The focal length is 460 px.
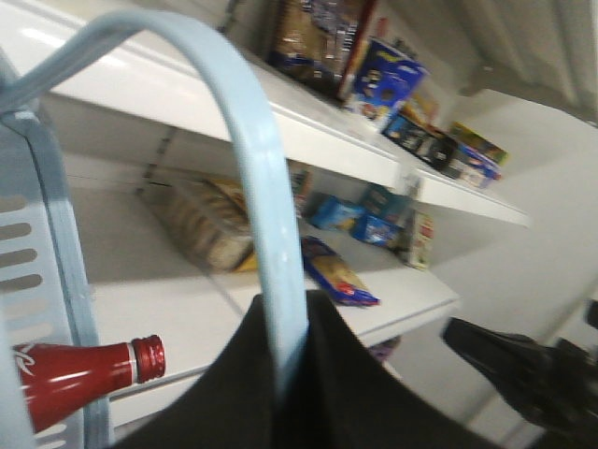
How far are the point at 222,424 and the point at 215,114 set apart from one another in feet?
0.781

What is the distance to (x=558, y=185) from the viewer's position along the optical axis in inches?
53.51

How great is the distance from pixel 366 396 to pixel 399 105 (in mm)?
629

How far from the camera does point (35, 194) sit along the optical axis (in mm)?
275

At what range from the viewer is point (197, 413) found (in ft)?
0.214

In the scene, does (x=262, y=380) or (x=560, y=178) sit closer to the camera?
(x=262, y=380)

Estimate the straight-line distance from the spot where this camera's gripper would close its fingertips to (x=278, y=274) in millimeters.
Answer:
36

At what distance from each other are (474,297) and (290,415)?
1521 millimetres

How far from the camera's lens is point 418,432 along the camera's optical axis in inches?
2.50

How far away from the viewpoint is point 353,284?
873 mm

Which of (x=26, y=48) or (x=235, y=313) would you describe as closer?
(x=26, y=48)

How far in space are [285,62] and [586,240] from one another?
111.4 cm

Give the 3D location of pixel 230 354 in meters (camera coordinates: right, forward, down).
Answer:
(-0.010, 0.085, 0.028)

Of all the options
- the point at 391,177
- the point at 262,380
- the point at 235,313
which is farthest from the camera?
the point at 235,313

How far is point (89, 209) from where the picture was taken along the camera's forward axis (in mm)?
641

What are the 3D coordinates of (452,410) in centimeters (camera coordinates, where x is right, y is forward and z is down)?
(52.9, 146.3, 65.7)

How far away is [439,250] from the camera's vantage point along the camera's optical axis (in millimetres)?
1538

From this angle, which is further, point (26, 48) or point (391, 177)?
point (391, 177)

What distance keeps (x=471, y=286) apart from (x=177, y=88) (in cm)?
141.4

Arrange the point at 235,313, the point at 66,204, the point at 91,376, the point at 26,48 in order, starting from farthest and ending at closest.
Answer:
the point at 235,313
the point at 66,204
the point at 91,376
the point at 26,48

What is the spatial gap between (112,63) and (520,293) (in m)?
1.442

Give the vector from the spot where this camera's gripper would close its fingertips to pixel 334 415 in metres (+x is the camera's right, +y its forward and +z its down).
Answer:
(0.007, -0.050, 0.002)

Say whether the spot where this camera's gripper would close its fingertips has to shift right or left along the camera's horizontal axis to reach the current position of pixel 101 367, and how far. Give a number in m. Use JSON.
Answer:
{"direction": "left", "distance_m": 0.093}

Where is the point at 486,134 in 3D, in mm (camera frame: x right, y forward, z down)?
(623, 1433, -216)

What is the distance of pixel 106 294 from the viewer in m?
0.523

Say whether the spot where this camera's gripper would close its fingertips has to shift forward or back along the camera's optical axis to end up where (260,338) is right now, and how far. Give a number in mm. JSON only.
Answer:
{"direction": "back", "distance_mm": 28}

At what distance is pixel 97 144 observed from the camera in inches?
25.97
